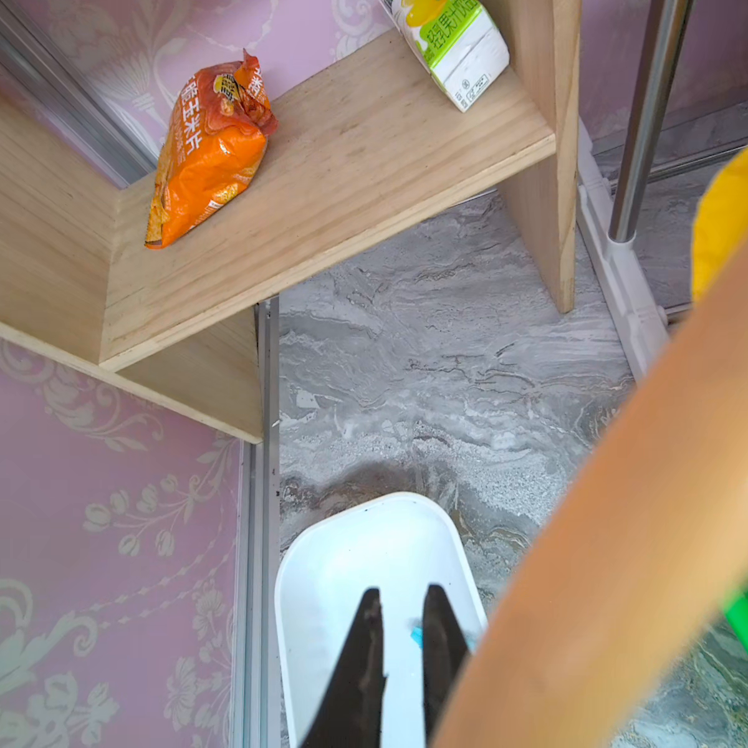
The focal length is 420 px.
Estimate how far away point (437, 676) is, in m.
0.067
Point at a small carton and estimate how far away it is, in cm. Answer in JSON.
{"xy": [452, 45], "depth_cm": 26.1}
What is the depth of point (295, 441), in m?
0.482
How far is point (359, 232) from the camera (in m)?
0.292
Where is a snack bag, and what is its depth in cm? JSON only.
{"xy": [205, 149], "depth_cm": 30.3}
